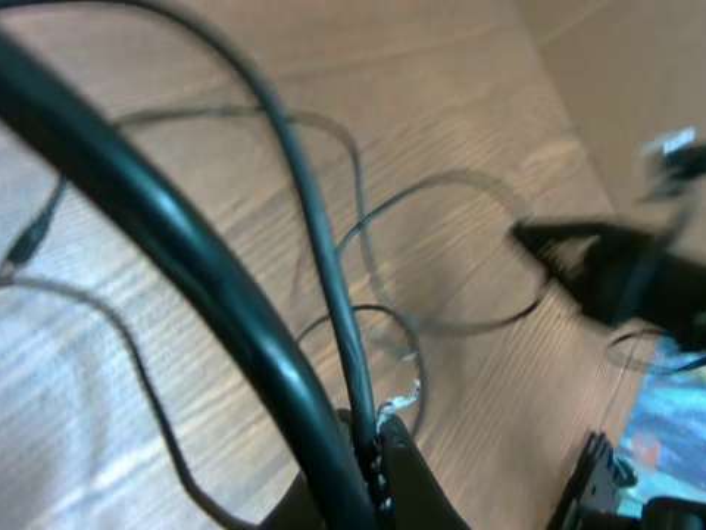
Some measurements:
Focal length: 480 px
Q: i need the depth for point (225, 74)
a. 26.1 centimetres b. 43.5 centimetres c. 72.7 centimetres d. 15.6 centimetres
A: b.
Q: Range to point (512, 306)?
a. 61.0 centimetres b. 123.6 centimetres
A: a.
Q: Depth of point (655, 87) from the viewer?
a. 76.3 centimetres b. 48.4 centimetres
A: a.
